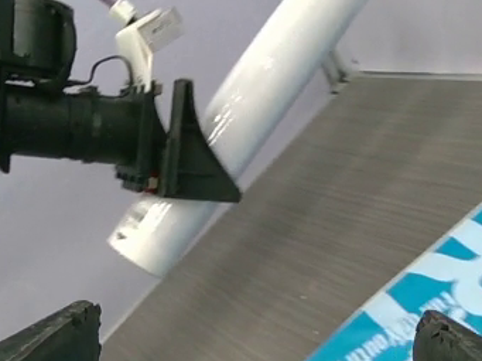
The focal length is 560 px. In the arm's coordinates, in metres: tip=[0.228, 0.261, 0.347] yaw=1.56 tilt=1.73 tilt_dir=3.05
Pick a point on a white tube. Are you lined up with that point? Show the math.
White tube: pixel (307, 24)
Spot straight below the gripper: below the picture
Gap right in the picture ≈ 0.008 m
Gap up in the picture ≈ 0.424 m
Picture right, in the arm's axes = (cos(yaw), sin(yaw)) = (cos(1.56), sin(1.56)) = (0.011, 1.000)
Picture up, in the arm's axes = (-sin(yaw), cos(yaw)) = (-1.000, 0.011)
Move = gap right · picture right + gap up · picture up = 0.008 · (0.011, 1.000) + 0.424 · (-1.000, 0.011) = (-0.424, 0.013) m
Target = tip + move = (0.228, 0.261) + (-0.424, 0.013) = (-0.196, 0.274) m
Length of the move = √((-0.424)² + 0.013²) = 0.424 m
Lined up (within 0.02 m)? 0.424 ≥ 0.02, so no
